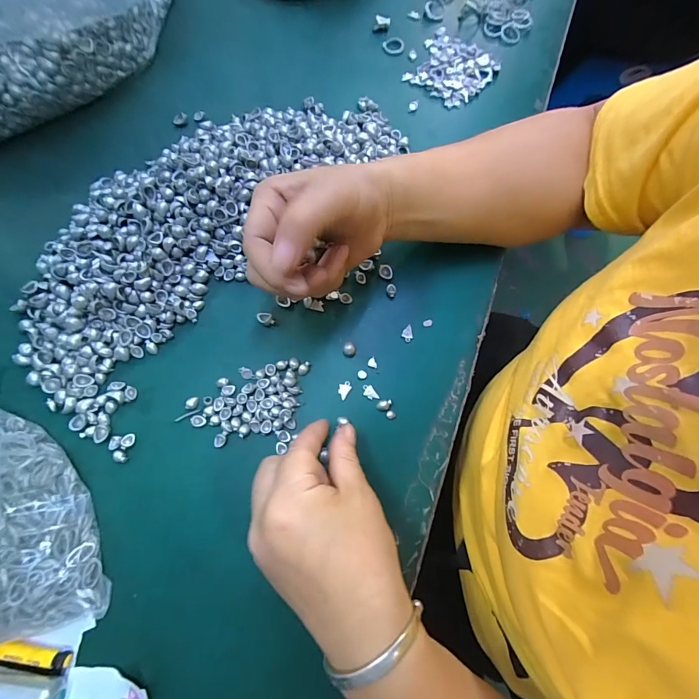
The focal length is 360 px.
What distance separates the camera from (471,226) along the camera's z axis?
26.9 centimetres

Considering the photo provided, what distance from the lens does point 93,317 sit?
27.3 cm

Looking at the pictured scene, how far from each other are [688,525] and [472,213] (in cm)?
21.0

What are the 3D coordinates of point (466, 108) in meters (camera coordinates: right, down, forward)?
(0.116, -0.238, 0.359)

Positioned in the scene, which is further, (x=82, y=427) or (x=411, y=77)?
(x=411, y=77)

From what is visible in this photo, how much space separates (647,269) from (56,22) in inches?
18.01

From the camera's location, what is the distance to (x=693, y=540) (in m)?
0.136

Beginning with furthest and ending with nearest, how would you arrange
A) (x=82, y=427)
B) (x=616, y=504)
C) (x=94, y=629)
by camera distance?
(x=82, y=427)
(x=94, y=629)
(x=616, y=504)

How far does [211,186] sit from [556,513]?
0.320 meters

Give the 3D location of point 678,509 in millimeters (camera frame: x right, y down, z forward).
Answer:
(134, 65, 148)

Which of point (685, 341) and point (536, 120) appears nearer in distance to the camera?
point (685, 341)

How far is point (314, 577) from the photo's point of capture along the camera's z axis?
0.168 metres

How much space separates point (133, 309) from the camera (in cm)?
27.7

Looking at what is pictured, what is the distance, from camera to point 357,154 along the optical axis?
1.044 feet

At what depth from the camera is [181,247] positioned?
0.946ft

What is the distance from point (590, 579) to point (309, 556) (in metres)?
0.120

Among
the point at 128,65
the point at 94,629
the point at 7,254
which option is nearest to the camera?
the point at 94,629

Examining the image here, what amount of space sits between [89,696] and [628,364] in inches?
13.83

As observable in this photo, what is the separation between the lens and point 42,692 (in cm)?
19.5

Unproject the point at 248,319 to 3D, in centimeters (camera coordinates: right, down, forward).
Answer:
(-7.9, -2.3, 28.5)

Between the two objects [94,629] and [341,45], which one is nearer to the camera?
[94,629]

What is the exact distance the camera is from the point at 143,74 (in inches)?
14.42

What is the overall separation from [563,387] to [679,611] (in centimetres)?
11.7
